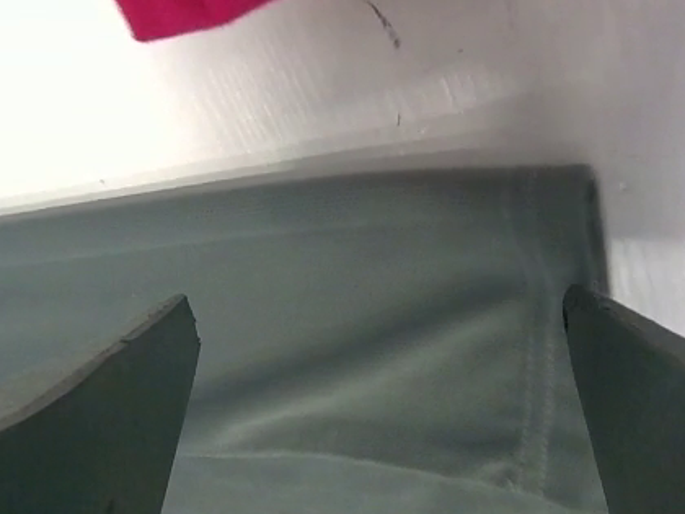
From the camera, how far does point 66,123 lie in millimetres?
217

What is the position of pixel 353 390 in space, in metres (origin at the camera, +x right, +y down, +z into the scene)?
(0.004, 0.047, 0.229)

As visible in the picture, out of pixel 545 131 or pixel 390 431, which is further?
pixel 390 431

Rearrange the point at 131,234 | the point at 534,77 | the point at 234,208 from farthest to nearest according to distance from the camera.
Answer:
the point at 131,234, the point at 234,208, the point at 534,77

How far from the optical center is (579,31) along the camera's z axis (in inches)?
5.44

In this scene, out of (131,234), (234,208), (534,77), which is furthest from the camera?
(131,234)

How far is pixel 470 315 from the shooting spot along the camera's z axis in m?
0.19

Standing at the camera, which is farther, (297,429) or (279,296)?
(297,429)

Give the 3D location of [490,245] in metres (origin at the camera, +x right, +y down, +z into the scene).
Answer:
(0.041, -0.003, 0.176)

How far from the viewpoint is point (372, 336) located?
0.21m

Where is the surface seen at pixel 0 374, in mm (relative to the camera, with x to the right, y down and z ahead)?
(-166, 57, 322)

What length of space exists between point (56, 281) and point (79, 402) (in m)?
0.19

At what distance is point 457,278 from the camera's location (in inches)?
7.32

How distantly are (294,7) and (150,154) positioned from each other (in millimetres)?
74

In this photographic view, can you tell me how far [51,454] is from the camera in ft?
0.29

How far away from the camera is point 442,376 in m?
0.21

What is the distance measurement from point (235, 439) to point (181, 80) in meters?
0.15

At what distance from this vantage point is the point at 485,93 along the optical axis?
154 mm

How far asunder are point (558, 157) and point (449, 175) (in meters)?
0.03

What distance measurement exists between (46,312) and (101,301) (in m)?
0.04

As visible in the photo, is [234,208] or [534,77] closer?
[534,77]

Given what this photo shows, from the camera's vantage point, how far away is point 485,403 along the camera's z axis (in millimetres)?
206

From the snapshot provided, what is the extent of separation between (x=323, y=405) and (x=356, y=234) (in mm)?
78
